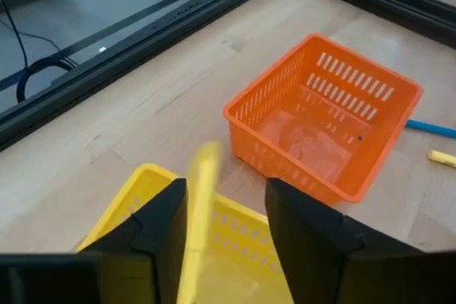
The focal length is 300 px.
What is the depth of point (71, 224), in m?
0.23
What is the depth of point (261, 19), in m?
0.41
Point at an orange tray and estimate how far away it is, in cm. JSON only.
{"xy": [319, 116], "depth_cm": 30.3}
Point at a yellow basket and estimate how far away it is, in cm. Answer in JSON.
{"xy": [243, 279], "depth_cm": 20.5}
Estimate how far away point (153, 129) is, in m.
0.28
